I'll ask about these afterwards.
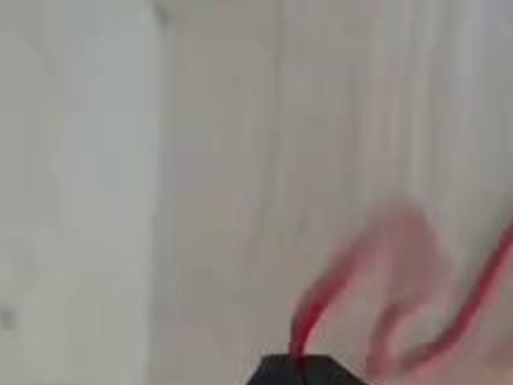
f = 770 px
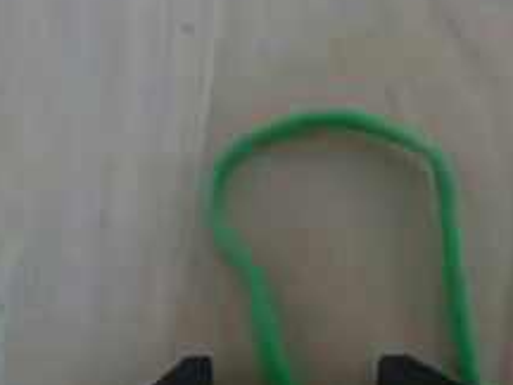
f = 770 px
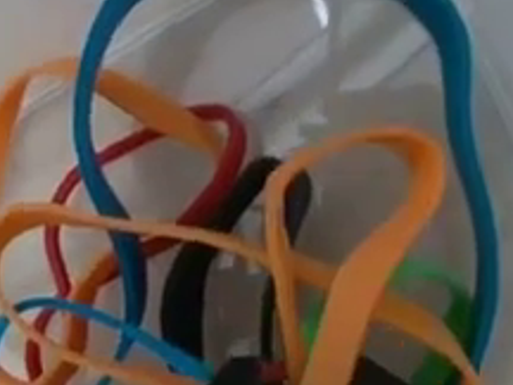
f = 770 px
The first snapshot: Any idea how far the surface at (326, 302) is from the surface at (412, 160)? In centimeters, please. 4.0
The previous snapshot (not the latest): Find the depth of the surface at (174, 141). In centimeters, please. 11.0
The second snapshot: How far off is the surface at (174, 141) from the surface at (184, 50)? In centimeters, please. 1.3
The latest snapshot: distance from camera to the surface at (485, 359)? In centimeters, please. 14.6
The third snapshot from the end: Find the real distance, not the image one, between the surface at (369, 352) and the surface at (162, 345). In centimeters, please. 5.2
